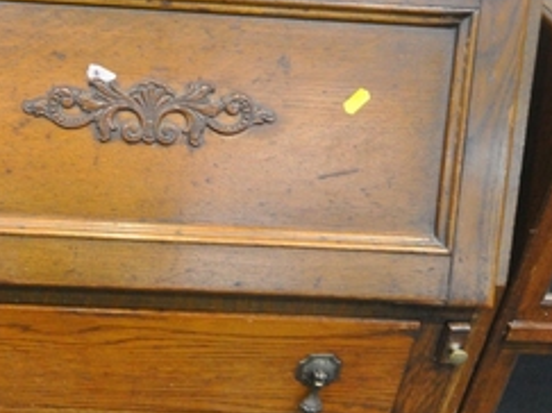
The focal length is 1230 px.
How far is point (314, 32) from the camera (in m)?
1.140
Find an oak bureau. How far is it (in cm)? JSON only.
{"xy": [126, 196], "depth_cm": 114.8}
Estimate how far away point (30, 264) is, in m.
1.141
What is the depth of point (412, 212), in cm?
116.2
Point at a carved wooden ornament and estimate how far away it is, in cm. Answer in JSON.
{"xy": [148, 112], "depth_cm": 113.7}
